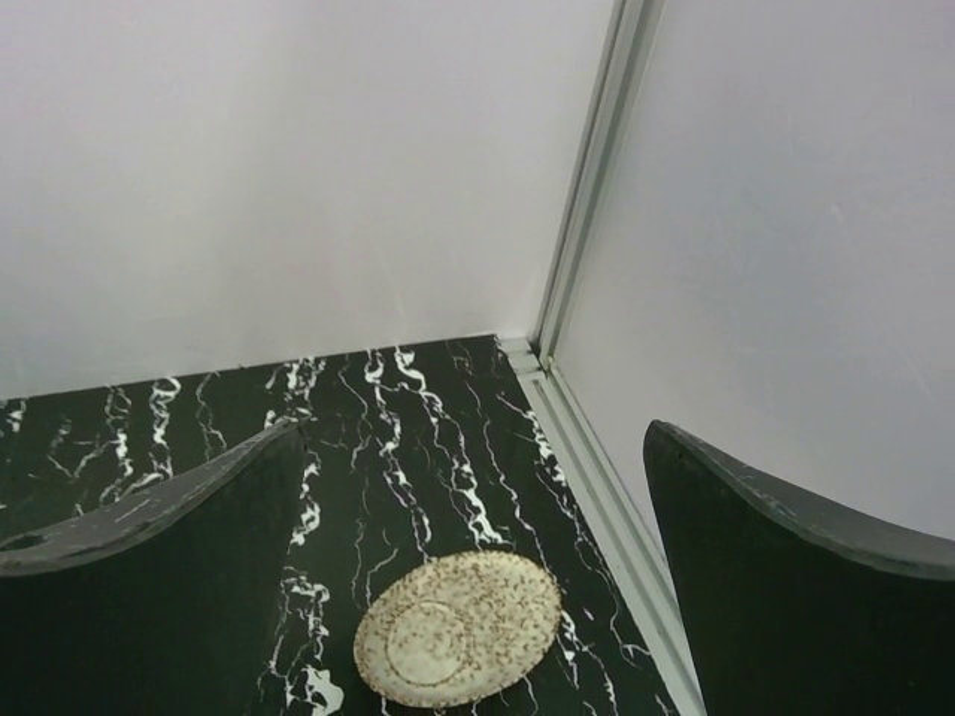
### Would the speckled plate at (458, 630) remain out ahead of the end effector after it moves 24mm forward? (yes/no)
yes

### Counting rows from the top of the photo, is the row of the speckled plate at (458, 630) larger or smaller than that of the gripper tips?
larger

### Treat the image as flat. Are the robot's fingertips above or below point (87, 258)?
below

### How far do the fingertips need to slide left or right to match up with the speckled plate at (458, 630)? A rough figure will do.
left: 2cm

